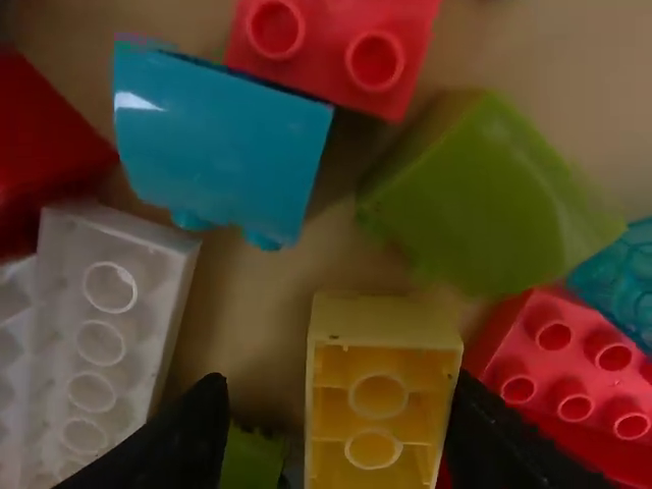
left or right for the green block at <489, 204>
Right
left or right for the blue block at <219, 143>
Left
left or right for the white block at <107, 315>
Left
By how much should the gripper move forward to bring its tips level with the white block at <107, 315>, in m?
Roughly 0.008 m
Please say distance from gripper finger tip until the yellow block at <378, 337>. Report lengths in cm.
Roughly 2.2 cm
